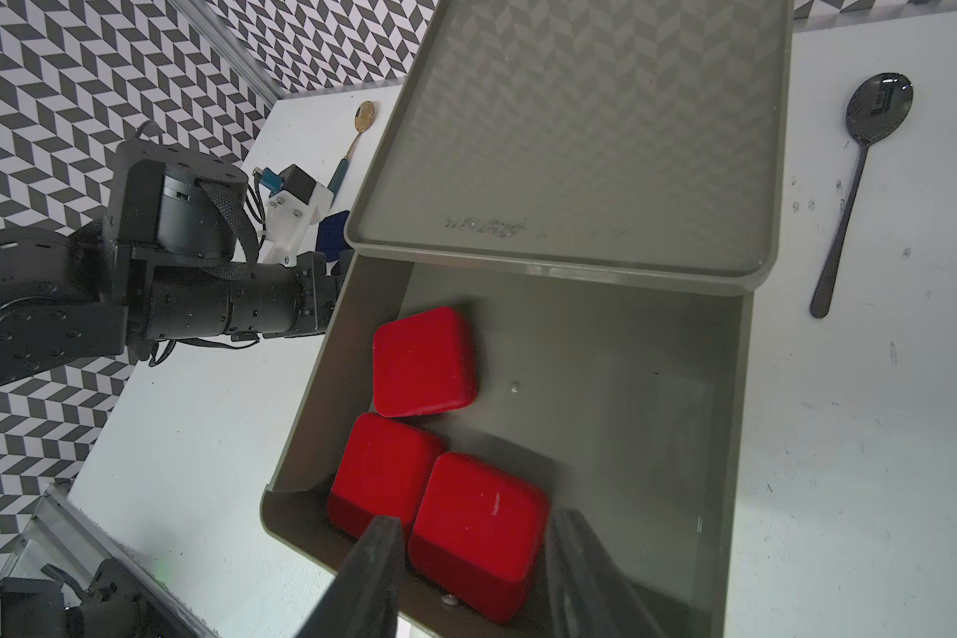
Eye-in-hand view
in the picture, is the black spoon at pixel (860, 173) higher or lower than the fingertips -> higher
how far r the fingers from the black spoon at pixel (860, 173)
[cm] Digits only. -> 42.5
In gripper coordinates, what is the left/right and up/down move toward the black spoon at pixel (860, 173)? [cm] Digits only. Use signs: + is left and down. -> [-32.6, -3.1]
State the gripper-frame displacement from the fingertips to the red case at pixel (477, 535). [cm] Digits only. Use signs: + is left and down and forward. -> [-0.7, +8.5, +5.7]
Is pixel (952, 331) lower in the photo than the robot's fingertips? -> no
